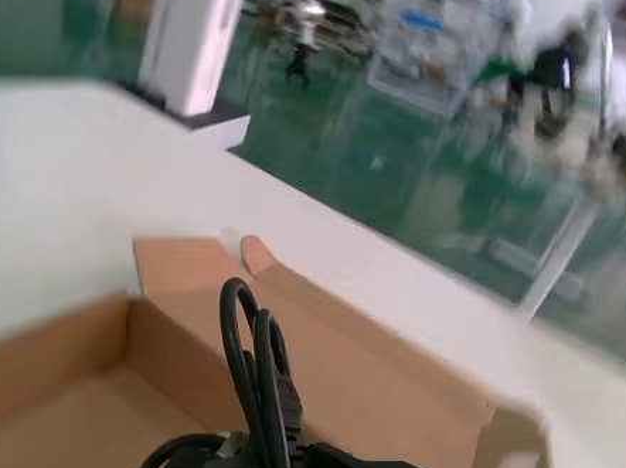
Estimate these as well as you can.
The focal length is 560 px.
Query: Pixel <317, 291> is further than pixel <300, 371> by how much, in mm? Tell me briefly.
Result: The additional distance from the camera to pixel <317, 291>, beyond pixel <300, 371>, is 154 mm.
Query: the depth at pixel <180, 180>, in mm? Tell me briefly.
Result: Measured from the camera, pixel <180, 180> is 662 mm away.
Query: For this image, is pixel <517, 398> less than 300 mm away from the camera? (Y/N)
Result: N
